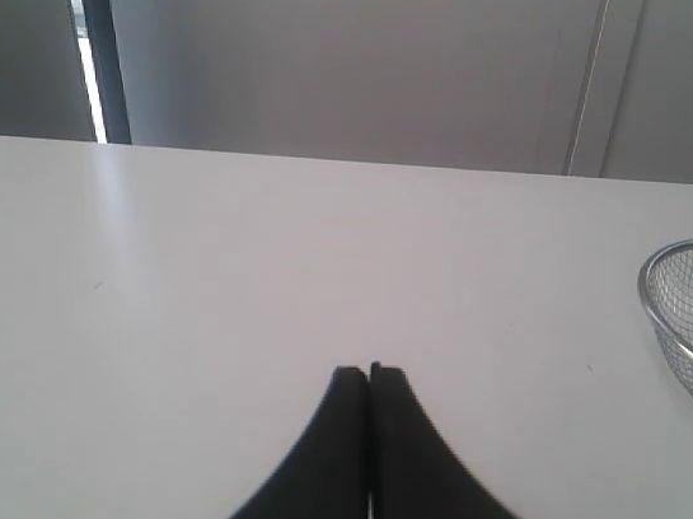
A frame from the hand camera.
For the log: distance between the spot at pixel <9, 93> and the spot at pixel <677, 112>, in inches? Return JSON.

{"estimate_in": 42.3}

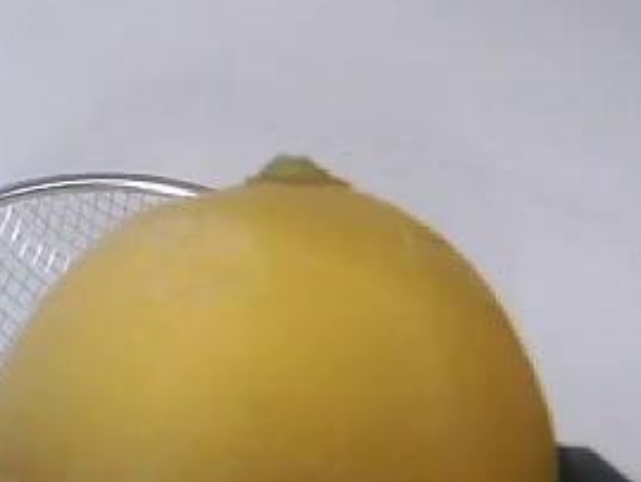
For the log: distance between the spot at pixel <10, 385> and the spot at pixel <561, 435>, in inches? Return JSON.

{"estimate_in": 14.9}

